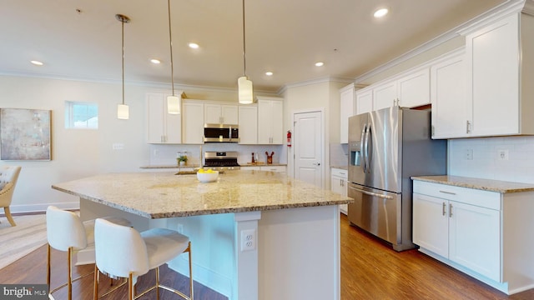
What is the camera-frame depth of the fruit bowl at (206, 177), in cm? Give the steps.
Opposite edges: (196, 176), (218, 176)
Real size across the view ≈ 21.4 cm
Size in the image = 218 - 196 = 22 px
Focal length ≈ 210 px
Distance = focal length · real size / size in the image = 210 · 21.4 / 22 = 204.3 cm
